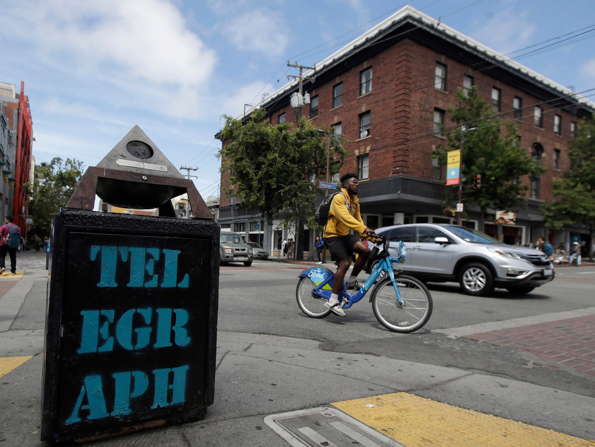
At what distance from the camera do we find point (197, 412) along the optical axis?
2226 millimetres

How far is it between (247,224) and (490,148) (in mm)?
24131

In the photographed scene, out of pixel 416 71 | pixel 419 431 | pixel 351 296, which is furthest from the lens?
pixel 416 71

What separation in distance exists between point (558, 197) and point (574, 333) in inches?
1300

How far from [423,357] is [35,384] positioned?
308cm

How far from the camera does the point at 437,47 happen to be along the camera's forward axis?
25840 millimetres

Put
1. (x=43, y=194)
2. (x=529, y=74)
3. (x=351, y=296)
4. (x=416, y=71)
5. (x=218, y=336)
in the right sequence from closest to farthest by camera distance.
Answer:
(x=218, y=336) → (x=351, y=296) → (x=416, y=71) → (x=529, y=74) → (x=43, y=194)

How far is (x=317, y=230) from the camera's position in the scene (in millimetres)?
27565

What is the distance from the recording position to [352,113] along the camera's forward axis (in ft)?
92.4

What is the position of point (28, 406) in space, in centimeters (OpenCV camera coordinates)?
(-153, 104, 234)

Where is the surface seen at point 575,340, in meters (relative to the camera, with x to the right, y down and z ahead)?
(3.05, 1.29, 4.88)

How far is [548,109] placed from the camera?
1335 inches

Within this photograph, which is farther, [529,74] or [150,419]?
[529,74]

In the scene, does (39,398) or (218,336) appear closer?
(39,398)

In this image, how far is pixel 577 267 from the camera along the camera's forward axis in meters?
27.1

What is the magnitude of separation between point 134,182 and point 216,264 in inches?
26.8

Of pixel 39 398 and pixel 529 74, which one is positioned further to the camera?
pixel 529 74

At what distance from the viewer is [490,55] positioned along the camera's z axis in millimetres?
28422

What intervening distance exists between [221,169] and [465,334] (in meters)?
22.7

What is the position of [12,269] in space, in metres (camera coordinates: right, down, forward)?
(-7.76, 1.26, 11.21)

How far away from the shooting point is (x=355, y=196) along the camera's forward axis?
561cm

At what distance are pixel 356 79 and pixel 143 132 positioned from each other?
89.7 feet

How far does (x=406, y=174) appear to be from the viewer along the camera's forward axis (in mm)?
24582
